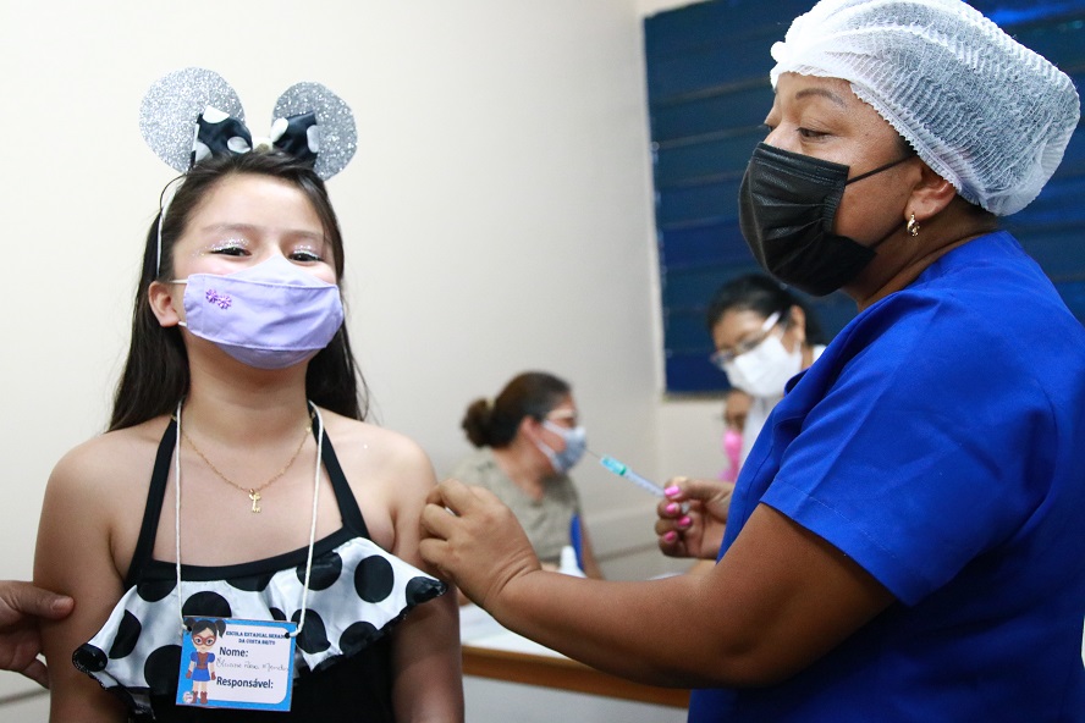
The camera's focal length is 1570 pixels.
Q: Can you tell how far the black face mask at column 800, row 219 is from the camera, in feet? Reply in plain English.
A: The distance between the lens and the black face mask at column 800, row 219 is 4.0 feet.
Q: Camera-to-gold necklace at column 251, row 490 range, in feet? Reply in plain English.
A: Relative to the camera, the gold necklace at column 251, row 490 sits at a depth of 4.5 feet.
Q: Give me the range from the camera to the purple face mask at column 264, row 313. [feet] Reply in plain English.
A: The estimated depth of the purple face mask at column 264, row 313 from the camera is 4.3 feet.
Q: Hey, which is nearer the camera, the spot at pixel column 767, row 536 or the white lanyard cord at column 310, row 526? Reply in plain English.
A: The spot at pixel column 767, row 536 and the white lanyard cord at column 310, row 526 differ in depth, and the closer of them is the spot at pixel column 767, row 536.
Q: Find the distance between the mouse ear headband at column 220, row 126 and the purple face mask at column 264, row 313. [feet] Reply in plain English.
A: The Euclidean distance from the mouse ear headband at column 220, row 126 to the purple face mask at column 264, row 313 measures 0.7 feet.
Q: does the camera sit more than 11 feet from the mouse ear headband at column 220, row 126
True or false?
A: false
Q: Let me know the depth of the spot at pixel column 109, row 465. [feet] Reply in plain English.
A: The camera's distance to the spot at pixel column 109, row 465 comes out to 4.3 feet.
Q: Camera distance of the spot at pixel column 282, row 506, in feet? Reply in plain English.
A: The camera sees the spot at pixel column 282, row 506 at a depth of 4.4 feet.
